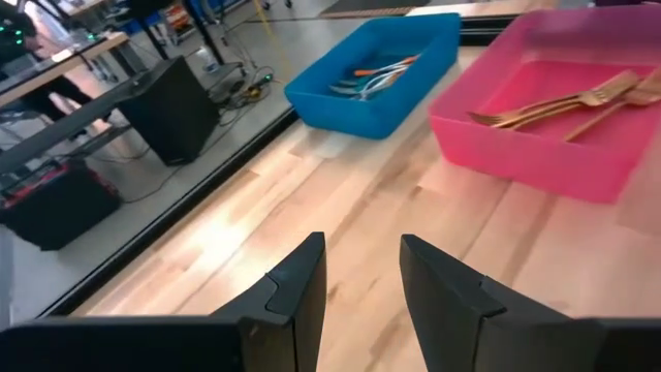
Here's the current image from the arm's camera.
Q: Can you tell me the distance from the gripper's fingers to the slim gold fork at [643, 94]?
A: approx. 16.4 inches
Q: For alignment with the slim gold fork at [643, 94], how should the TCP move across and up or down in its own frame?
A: 12.5 inches right / 1.2 inches up
